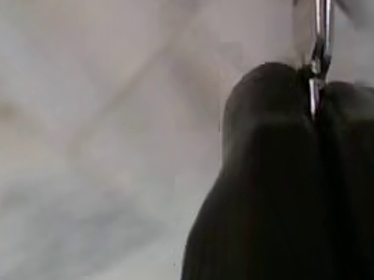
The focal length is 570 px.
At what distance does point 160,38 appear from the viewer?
2.129ft

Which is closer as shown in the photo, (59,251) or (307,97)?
(307,97)

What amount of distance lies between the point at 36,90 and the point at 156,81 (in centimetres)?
13.8

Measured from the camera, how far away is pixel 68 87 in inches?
26.58

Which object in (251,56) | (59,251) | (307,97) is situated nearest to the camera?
(307,97)

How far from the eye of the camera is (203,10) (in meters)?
0.635

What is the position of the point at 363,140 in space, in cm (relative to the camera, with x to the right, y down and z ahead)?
(2.1, 0.0, 6.6)

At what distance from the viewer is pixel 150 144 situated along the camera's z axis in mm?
678

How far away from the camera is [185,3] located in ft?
2.086

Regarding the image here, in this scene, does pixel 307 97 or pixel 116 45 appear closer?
pixel 307 97

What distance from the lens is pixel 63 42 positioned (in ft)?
2.179

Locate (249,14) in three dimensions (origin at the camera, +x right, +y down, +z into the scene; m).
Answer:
(0.070, -0.141, 0.629)

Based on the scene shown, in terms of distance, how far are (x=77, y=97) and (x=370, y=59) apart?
0.339 m

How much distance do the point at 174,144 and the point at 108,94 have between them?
0.095 metres

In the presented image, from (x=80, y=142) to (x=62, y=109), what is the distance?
43mm

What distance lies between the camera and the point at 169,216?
695mm

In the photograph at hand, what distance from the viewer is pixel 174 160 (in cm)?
67.9
